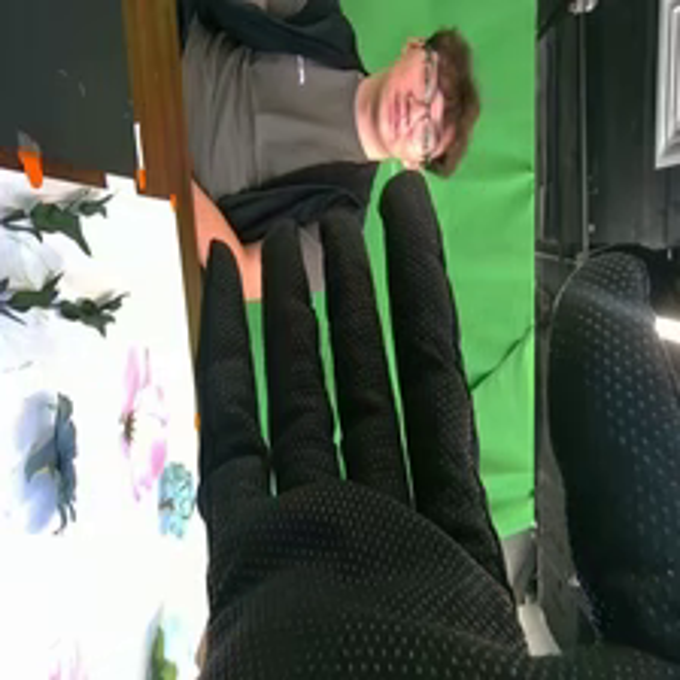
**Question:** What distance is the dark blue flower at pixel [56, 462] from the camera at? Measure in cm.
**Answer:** Approximately 21.2cm.

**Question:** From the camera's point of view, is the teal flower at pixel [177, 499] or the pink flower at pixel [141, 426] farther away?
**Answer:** The teal flower.

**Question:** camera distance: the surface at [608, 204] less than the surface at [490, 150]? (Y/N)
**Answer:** N.

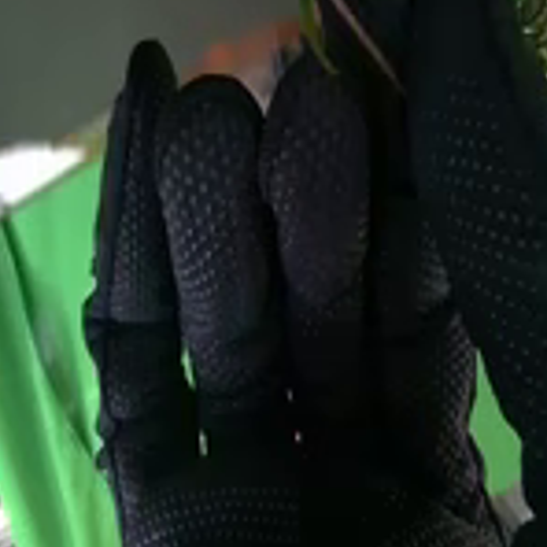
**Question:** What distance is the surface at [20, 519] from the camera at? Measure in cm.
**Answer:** Approximately 146.5cm.

